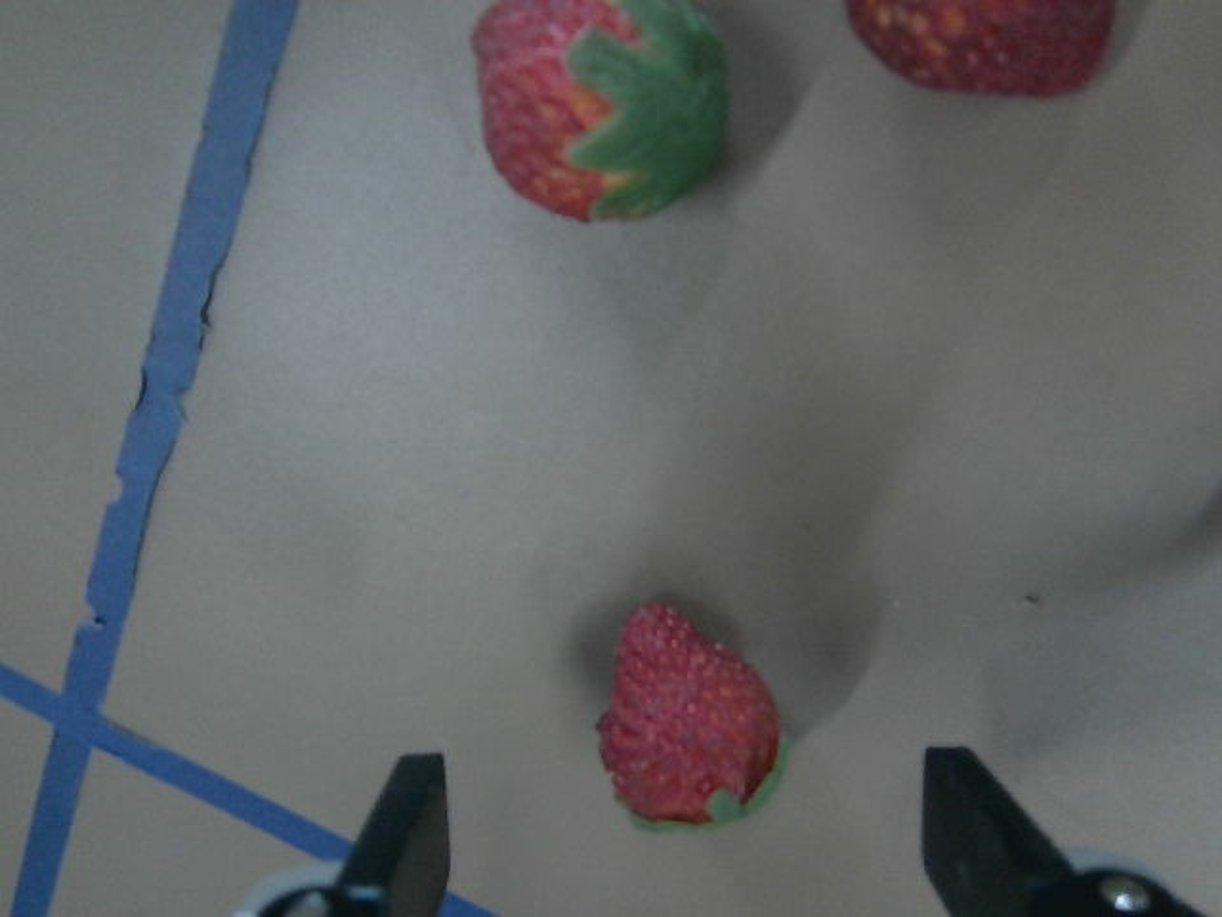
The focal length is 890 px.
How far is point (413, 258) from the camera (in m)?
0.144
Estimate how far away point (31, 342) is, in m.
0.163
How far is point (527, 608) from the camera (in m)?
0.166
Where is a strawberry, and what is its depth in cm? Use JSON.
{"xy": [604, 94], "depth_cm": 10.3}
